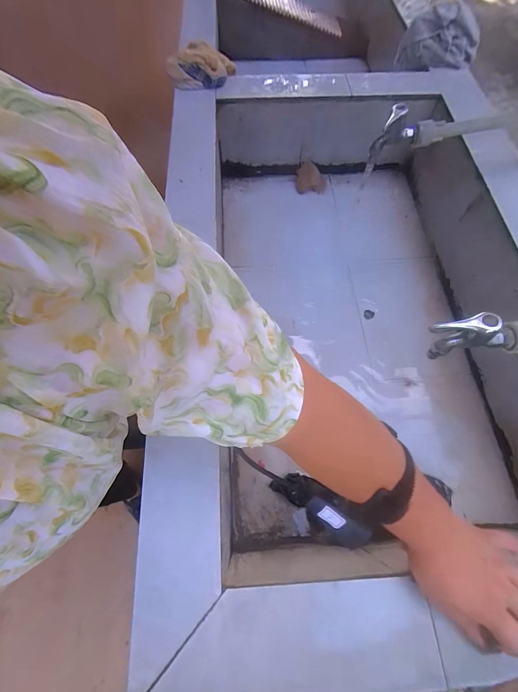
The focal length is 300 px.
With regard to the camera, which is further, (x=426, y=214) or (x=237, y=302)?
(x=426, y=214)

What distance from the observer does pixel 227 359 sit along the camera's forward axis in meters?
0.17

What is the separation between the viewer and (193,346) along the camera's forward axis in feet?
0.49

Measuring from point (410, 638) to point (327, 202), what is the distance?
0.87 m

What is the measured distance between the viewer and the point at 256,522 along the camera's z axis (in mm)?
506

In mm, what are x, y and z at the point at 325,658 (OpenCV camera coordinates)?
(64, 298, 285)

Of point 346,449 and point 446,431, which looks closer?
point 346,449

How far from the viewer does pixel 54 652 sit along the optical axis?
904 mm

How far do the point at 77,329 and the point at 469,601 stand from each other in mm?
384

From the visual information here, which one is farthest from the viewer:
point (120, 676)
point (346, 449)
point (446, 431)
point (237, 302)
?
point (120, 676)

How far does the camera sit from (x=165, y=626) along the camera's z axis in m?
0.30

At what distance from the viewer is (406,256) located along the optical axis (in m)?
0.73

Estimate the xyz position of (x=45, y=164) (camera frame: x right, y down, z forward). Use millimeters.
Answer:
(-63, -54, 88)

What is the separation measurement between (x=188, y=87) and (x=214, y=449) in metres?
0.77

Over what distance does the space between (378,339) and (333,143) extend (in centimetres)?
52.6

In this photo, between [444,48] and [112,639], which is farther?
[112,639]

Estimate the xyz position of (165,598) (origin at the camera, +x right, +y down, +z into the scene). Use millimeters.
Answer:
(-97, 261, 309)

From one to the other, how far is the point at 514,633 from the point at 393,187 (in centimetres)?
89.1

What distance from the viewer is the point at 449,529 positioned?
27.2cm

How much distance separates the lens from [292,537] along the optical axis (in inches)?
19.34

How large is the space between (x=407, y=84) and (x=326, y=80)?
237mm

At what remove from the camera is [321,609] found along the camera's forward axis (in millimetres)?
302

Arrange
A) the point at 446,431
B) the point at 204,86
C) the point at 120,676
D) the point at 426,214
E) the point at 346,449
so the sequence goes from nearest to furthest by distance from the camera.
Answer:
the point at 346,449, the point at 446,431, the point at 204,86, the point at 426,214, the point at 120,676
